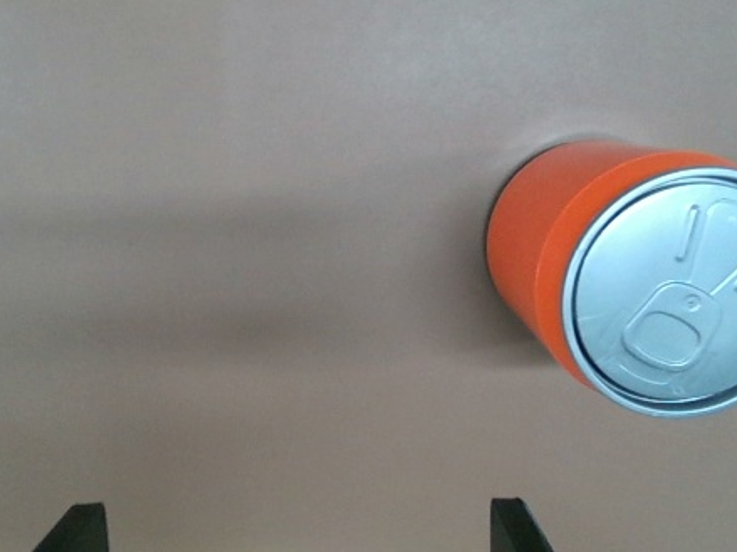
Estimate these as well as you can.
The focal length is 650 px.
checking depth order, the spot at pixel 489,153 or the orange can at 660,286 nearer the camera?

orange can at 660,286

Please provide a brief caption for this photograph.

Orange can on a plain surface, viewed from above

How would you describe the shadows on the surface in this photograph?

Soft and diffuse

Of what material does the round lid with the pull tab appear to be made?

The lid appears to be made of silver-coloured metal.

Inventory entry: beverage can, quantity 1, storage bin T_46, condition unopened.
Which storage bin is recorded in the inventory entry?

The recorded storage bin is T_46.

